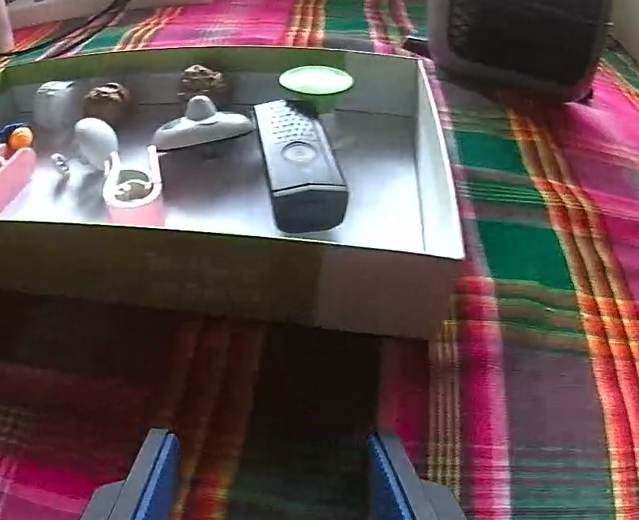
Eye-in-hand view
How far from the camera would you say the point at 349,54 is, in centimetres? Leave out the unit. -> 23.0
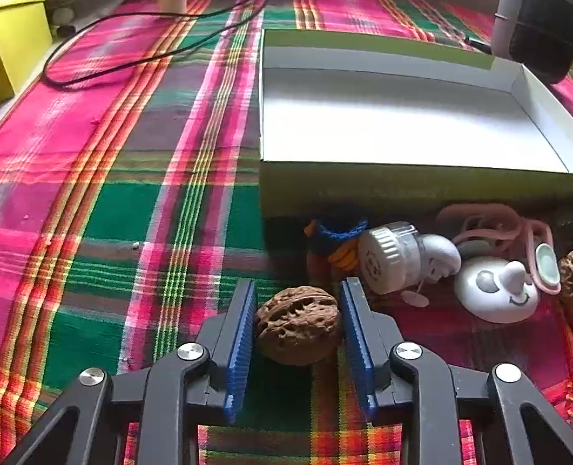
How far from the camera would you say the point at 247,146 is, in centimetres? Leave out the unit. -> 18.4
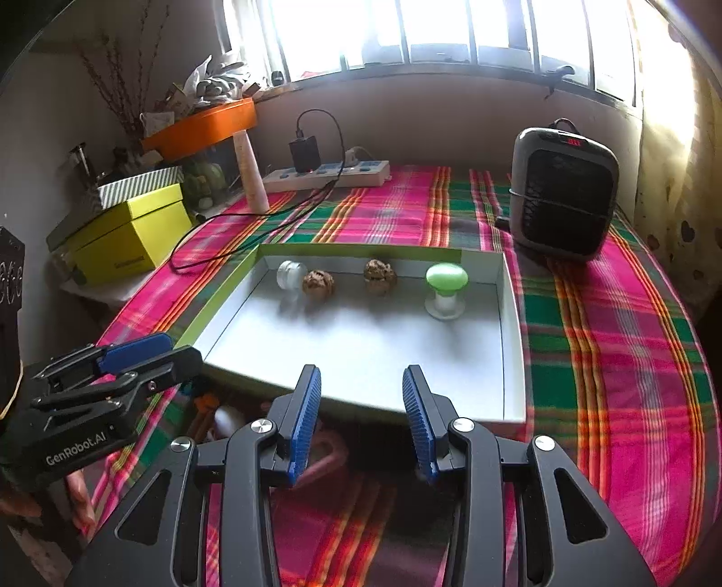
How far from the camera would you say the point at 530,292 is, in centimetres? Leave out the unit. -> 21.8
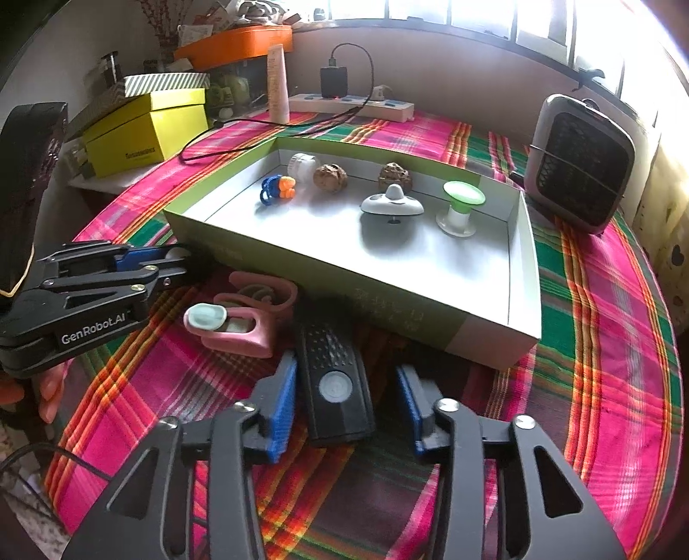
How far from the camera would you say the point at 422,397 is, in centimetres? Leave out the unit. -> 8.4
